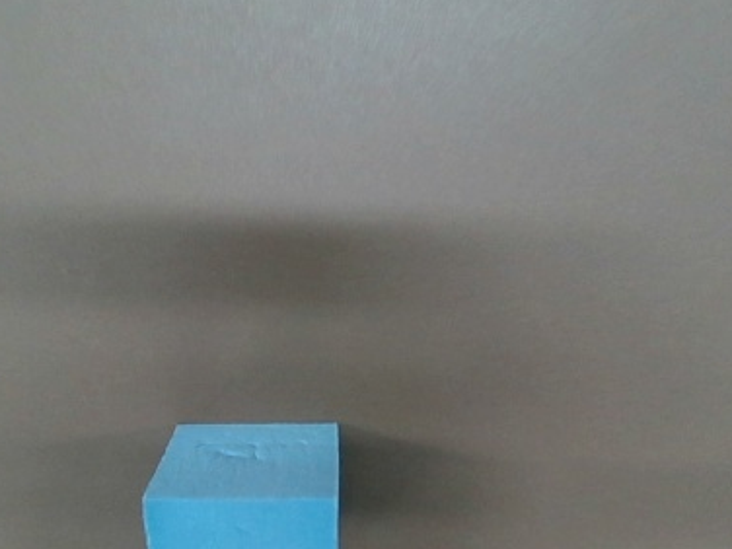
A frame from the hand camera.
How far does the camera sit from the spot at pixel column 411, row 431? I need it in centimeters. The camera is 28.0 cm from the spot at pixel column 411, row 431.
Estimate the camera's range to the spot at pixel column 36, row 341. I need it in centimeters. About 26.5 cm.
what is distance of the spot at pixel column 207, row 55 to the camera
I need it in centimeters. That's 24.9 cm.
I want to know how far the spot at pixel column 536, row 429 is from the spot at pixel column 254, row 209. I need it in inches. roughly 5.2 in
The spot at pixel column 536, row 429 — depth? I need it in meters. Roughly 0.282 m from the viewpoint.
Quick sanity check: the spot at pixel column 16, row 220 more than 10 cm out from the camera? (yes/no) Yes
